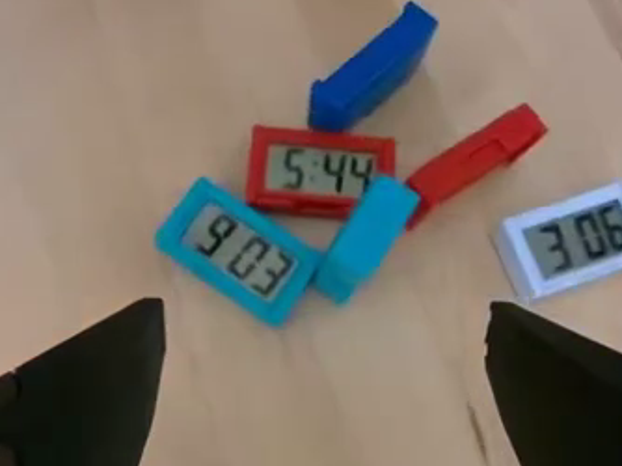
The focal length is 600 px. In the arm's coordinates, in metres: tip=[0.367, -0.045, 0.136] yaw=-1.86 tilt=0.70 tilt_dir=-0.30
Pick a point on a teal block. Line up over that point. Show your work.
Teal block: at (369, 237)
Where the gripper would land: (290, 390)
Error right in the picture ≈ 0.025 m
Error up in the picture ≈ 0.045 m
Picture right, in the arm's axes = (cos(yaw), sin(yaw)) = (cos(-1.86), sin(-1.86)) = (-0.285, -0.958)
Picture up, in the arm's axes = (-sin(yaw), cos(yaw)) = (0.958, -0.285)
Move = error right × picture right + error up × picture up = 0.025 × (-0.285, -0.958) + 0.045 × (0.958, -0.285) = (0.036, -0.037) m
Target = tip + move = (0.367, -0.045) + (0.036, -0.037) = (0.403, -0.082) m
Length of the move = √(0.036² + (-0.037)²) = 0.052 m
Lined up before the move (within 0.02 m)? 0.052 ≥ 0.02, so no
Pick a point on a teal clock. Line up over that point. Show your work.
Teal clock: at (237, 252)
Where the gripper would land: (290, 390)
Error right in the picture ≈ -0.022 m
Error up in the picture ≈ 0.053 m
Picture right, in the arm's axes = (cos(yaw), sin(yaw)) = (cos(-1.86), sin(-1.86)) = (-0.285, -0.958)
Picture up, in the arm's axes = (-sin(yaw), cos(yaw)) = (0.958, -0.285)
Move = error right × picture right + error up × picture up = -0.022 × (-0.285, -0.958) + 0.053 × (0.958, -0.285) = (0.057, 0.006) m
Target = tip + move = (0.367, -0.045) + (0.057, 0.006) = (0.424, -0.039) m
Length of the move = √(0.057² + 0.006²) = 0.057 m
Lined up before the move (within 0.02 m)? 0.057 ≥ 0.02, so no
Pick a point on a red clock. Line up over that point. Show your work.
Red clock: at (319, 174)
Where the gripper would land: (290, 390)
Error right in the picture ≈ 0.012 m
Error up in the picture ≈ 0.088 m
Picture right, in the arm's axes = (cos(yaw), sin(yaw)) = (cos(-1.86), sin(-1.86)) = (-0.285, -0.958)
Picture up, in the arm's axes = (-sin(yaw), cos(yaw)) = (0.958, -0.285)
Move = error right × picture right + error up × picture up = 0.012 × (-0.285, -0.958) + 0.088 × (0.958, -0.285) = (0.081, -0.037) m
Target = tip + move = (0.367, -0.045) + (0.081, -0.037) = (0.448, -0.082) m
Length of the move = √(0.081² + (-0.037)²) = 0.089 m
Lined up before the move (within 0.02 m)? 0.089 ≥ 0.02, so no
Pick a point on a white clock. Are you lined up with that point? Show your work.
White clock: at (580, 239)
Where the gripper would land: (290, 390)
Error right in the picture ≈ 0.122 m
Error up in the picture ≈ 0.060 m
Picture right, in the arm's axes = (cos(yaw), sin(yaw)) = (cos(-1.86), sin(-1.86)) = (-0.285, -0.958)
Picture up, in the arm's axes = (-sin(yaw), cos(yaw)) = (0.958, -0.285)
Move = error right × picture right + error up × picture up = 0.122 × (-0.285, -0.958) + 0.060 × (0.958, -0.285) = (0.023, -0.134) m
Target = tip + move = (0.367, -0.045) + (0.023, -0.134) = (0.390, -0.179) m
Length of the move = √(0.023² + (-0.134)²) = 0.136 m
Lined up (within 0.02 m)? 0.136 ≥ 0.02, so no
